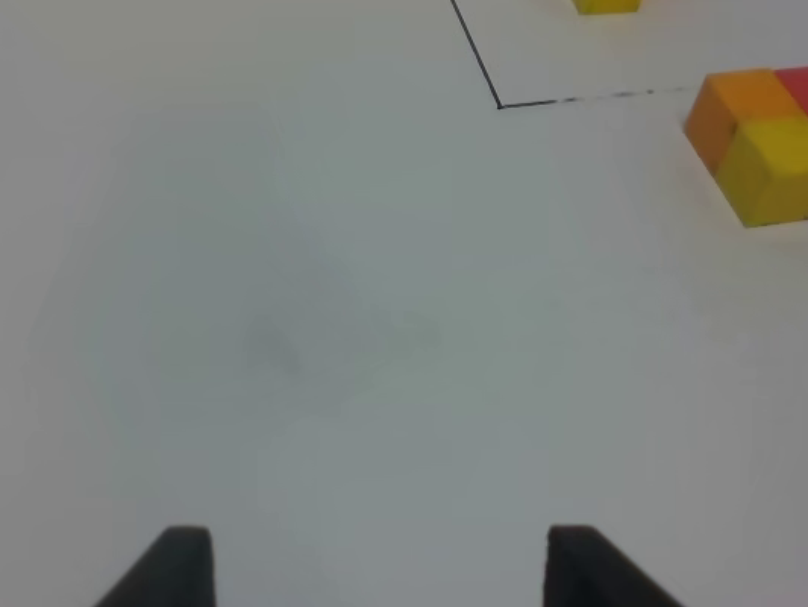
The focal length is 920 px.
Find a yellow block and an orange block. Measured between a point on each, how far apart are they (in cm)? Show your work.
Yellow block: at (776, 175), depth ≈ 47.1 cm
Orange block: at (734, 99), depth ≈ 50.5 cm
Gap in the image plane ≈ 4.8 cm
Depth gap = 50.5 - 47.1 = 3.4 cm
Total distance = √(gap in the image plane² + depth gap²) = √(4.8² + 3.4²) = 5.9 cm
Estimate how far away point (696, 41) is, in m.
0.601
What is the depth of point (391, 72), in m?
0.566
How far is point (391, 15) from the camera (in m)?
0.601
